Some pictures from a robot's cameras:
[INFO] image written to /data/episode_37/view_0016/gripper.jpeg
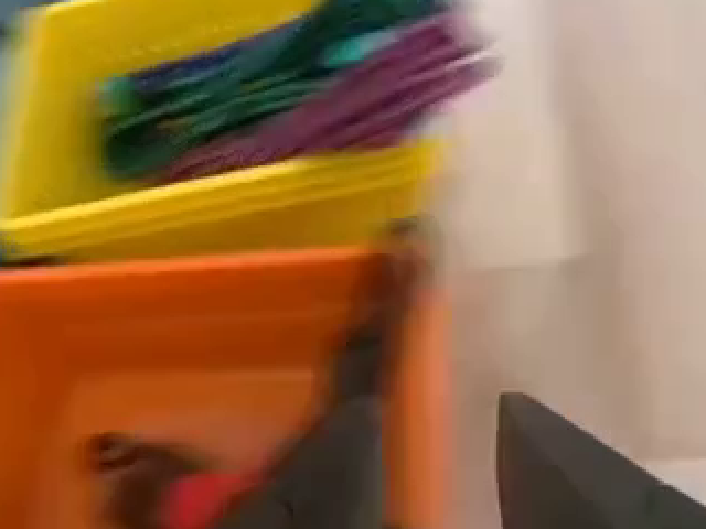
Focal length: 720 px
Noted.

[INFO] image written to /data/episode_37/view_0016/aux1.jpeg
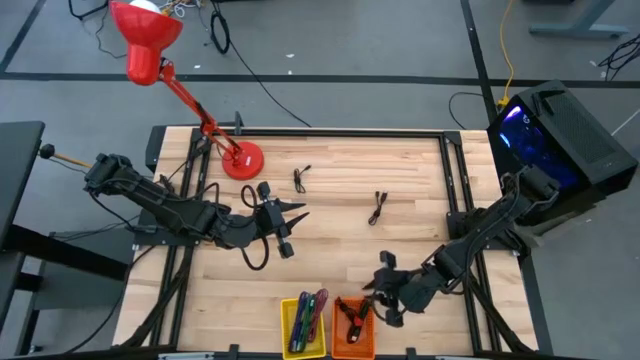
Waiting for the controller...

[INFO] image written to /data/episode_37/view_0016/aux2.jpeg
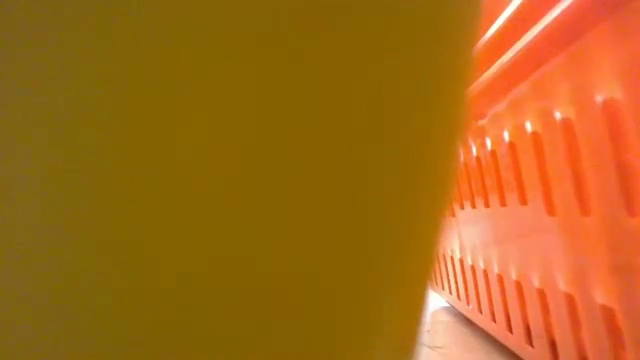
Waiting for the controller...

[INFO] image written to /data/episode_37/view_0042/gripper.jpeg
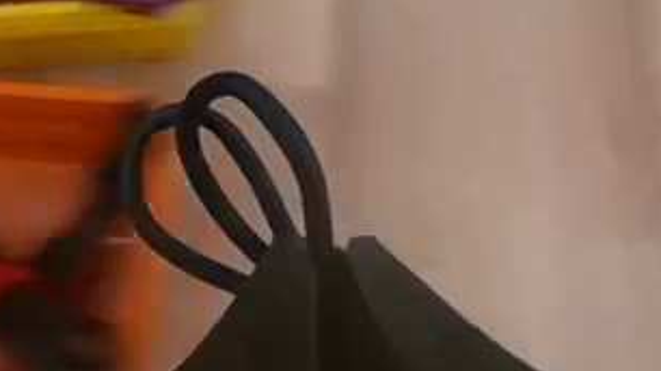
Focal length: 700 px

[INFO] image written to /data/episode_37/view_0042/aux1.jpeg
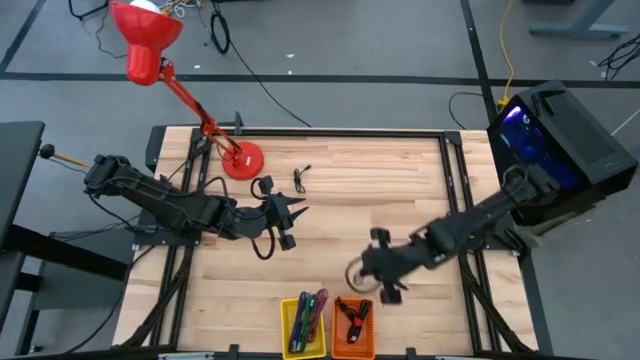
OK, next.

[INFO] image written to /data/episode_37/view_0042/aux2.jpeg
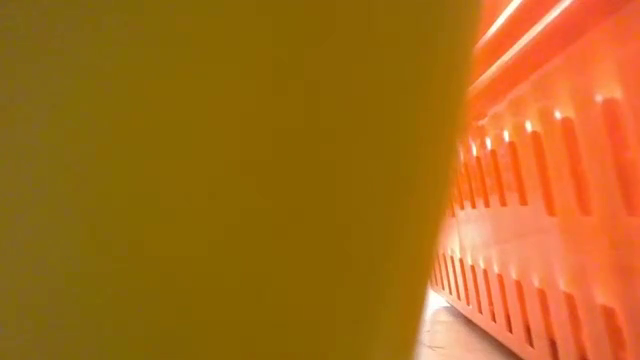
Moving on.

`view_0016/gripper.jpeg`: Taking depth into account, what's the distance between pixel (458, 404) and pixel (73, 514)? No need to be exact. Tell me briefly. I'd say 5 inches.
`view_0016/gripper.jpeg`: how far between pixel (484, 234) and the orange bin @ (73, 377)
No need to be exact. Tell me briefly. Best guess: 6 inches.
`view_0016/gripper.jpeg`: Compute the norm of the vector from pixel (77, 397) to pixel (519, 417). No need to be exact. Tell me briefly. Around 8 inches, point to point.
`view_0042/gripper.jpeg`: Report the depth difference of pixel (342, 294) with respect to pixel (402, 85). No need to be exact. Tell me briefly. -9 inches.
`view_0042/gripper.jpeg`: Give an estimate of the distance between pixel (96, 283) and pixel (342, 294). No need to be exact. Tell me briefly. Looks like 7 inches.
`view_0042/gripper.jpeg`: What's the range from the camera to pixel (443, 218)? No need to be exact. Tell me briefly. I'd say 12 inches.
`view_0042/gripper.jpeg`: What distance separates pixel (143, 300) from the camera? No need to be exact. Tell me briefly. Depth: 9 inches.
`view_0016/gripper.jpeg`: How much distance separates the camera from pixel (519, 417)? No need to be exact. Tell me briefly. It's roughly 4 inches from the lens.
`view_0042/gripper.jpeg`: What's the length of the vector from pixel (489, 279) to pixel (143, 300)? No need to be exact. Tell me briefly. Just about 6 inches.
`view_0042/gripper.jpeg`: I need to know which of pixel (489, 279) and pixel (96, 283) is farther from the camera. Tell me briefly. Pixel (489, 279), it's more distant.
